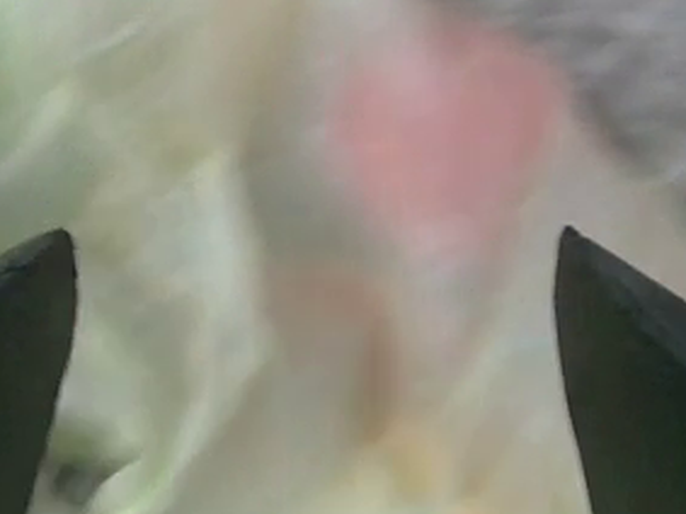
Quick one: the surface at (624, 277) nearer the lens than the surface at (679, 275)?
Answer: Yes
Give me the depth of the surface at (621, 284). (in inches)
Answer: 4.7 inches
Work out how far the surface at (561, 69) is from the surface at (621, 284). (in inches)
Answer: 7.6 inches
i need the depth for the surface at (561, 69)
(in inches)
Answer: 11.8 inches
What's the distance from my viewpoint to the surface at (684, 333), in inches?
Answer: 4.0 inches
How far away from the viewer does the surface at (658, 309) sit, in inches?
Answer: 4.4 inches
